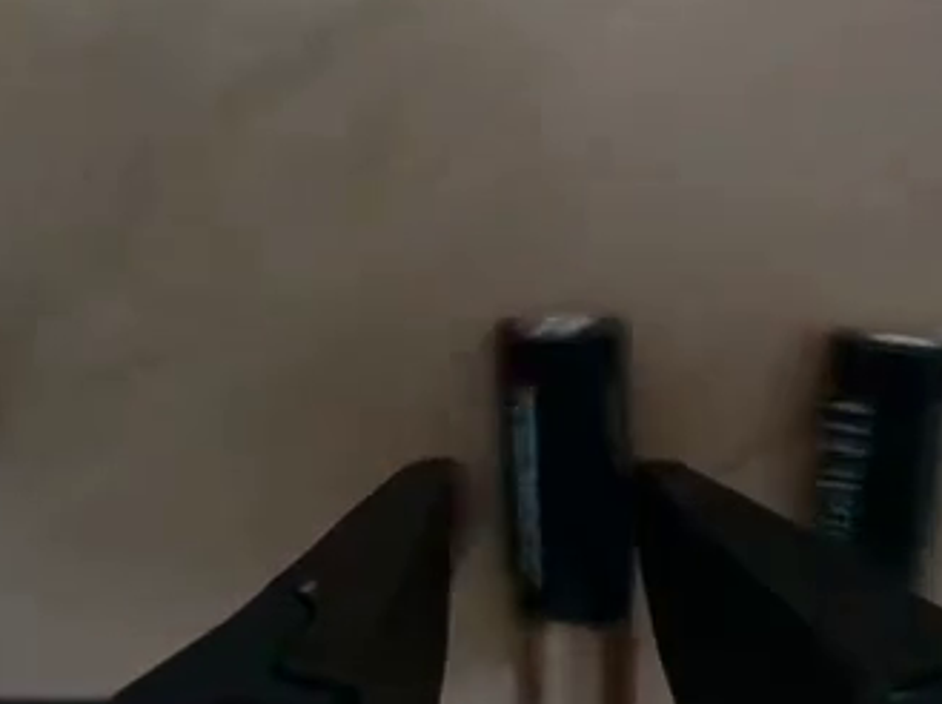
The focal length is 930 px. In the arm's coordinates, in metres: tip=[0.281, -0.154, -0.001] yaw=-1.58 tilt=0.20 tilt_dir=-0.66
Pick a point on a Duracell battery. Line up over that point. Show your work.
Duracell battery: pixel (568, 456)
Where the gripper would land: (541, 499)
Error right in the image ≈ 0.002 m
Error up in the image ≈ 0.007 m
Image right, in the arm's axes = (cos(yaw), sin(yaw)) = (cos(-1.58), sin(-1.58)) = (-0.009, -1.000)
Image up, in the arm's axes = (-sin(yaw), cos(yaw)) = (1.000, -0.009)
Move = error right · image right + error up · image up = 0.002 · (-0.009, -1.000) + 0.007 · (1.000, -0.009) = (0.007, -0.002) m
Target = tip + move = (0.281, -0.154) + (0.007, -0.002) = (0.288, -0.156) m
Length of the move = √(0.007² + (-0.002)²) = 0.007 m
Lined up before the move (within 0.02 m)? 0.007 < 0.02, so yes
